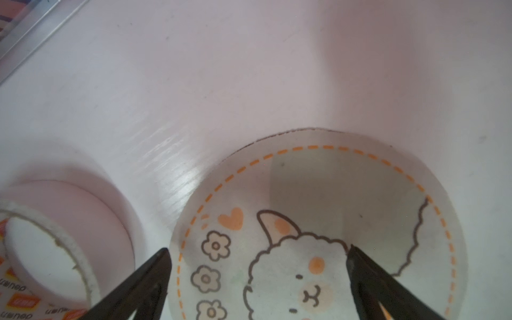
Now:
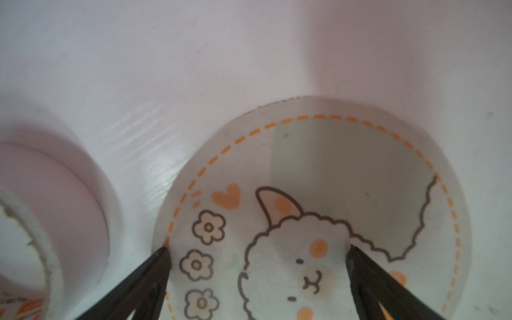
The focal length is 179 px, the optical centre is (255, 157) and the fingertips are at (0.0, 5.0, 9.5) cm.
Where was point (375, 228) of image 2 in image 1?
[370, 247]
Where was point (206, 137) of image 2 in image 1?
[212, 168]
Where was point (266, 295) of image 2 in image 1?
[269, 307]
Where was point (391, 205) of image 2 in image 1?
[385, 226]
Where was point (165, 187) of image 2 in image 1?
[177, 211]
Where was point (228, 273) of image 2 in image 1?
[234, 287]
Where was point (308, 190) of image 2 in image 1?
[305, 213]
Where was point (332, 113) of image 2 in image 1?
[324, 144]
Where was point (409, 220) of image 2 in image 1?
[403, 239]
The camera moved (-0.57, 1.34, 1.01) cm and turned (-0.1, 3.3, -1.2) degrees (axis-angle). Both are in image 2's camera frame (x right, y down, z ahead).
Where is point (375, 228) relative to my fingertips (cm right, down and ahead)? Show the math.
Match in image 1: (370, 247)
Lens distortion: small
Without the rotation = (370, 247) rotated by (0.1, -3.3, 1.2) degrees = (354, 246)
Disparity in x = 354 − 375 = -21 px
Pixels from centre = 354 − 255 = 99 px
Depth = (focal length × move right − pixels from centre × move ahead) / disparity = (179 × (-0.57) − 99 × 1.01) / (-21) = (-102.03 − 99.99) / (-21) = -202.02 / (-21) = 9.6 cm
Right of the camera ≈ 6.4 cm
Down from the camera ≈ 3.6 cm
Offset = (right, down, depth) − fingertips = (6.4, 3.6, 9.6) − (0.0, 5.0, 9.5) = (6.4, -1.4, 0.1) cm
Would closing now pinch that exact spot? no
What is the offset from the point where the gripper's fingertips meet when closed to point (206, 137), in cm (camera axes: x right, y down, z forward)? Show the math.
Match in image 1: (212, 168)
Lens distortion: small
Without the rotation = (212, 168) rotated by (0.1, -3.3, 1.2) degrees = (201, 167)
Disparity in y = 167 − 137 = 30 px
Pixels from centre = 167 − 157 = 10 px
Depth = (focal length × move down − pixels from centre × move ahead) / disparity = (179 × 1.34 − 10 × 1.01) / 30 = (239.86 − 10.1) / 30 = 229.76 / 30 = 7.7 cm
Right of the camera = (x − centre x) × depth / focal length = (206 − 255) × 7.7 / 179 = -2.1 cm
Down from the camera = (y − centre y) × depth / focal length = (137 − 157) × 7.7 / 179 = -0.9 cm
Offset = (right, down, depth) − fingertips = (-2.1, -0.9, 7.7) − (0.0, 5.0, 9.5) = (-2.1, -5.9, -1.8) cm
Would closing now pinch that exact spot? no
